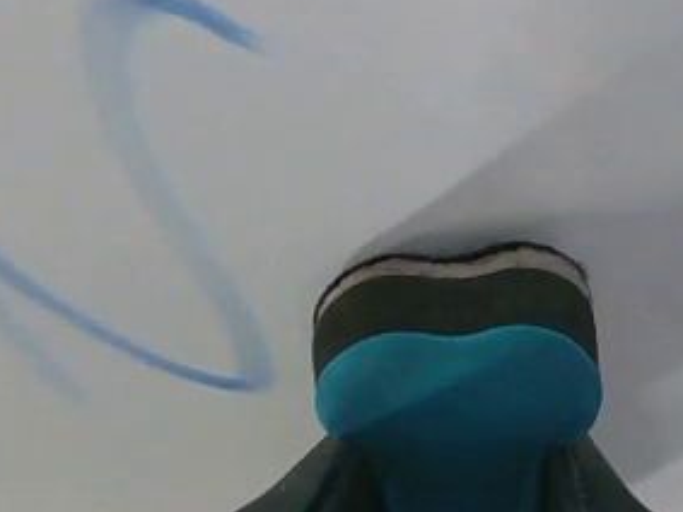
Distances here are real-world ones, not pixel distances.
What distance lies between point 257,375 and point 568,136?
0.063 meters

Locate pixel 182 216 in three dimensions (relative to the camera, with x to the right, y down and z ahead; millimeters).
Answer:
(-23, -6, 145)

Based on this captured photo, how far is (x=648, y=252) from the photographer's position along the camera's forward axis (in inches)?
5.46

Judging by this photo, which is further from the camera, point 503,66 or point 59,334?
point 59,334

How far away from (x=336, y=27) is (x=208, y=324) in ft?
0.172

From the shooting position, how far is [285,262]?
0.148m

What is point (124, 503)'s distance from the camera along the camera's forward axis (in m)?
0.172

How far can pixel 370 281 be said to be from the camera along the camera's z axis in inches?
5.11

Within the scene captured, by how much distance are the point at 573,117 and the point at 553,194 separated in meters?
0.012

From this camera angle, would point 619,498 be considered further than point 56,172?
No

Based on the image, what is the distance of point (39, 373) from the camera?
163mm

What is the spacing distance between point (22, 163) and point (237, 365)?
4.4cm

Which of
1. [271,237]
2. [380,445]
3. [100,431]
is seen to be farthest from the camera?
[100,431]

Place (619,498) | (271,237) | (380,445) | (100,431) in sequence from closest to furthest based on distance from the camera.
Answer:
(619,498)
(380,445)
(271,237)
(100,431)

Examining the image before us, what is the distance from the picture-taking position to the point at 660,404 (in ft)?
0.508

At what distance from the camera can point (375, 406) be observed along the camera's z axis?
122mm

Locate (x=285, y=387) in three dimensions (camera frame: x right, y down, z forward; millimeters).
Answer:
(-9, 22, 158)

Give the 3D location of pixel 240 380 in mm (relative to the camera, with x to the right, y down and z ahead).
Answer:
(-16, 20, 158)

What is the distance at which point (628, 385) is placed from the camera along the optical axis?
0.153 m

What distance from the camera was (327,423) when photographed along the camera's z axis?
4.92 inches

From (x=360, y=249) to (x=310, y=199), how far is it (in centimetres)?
1.1
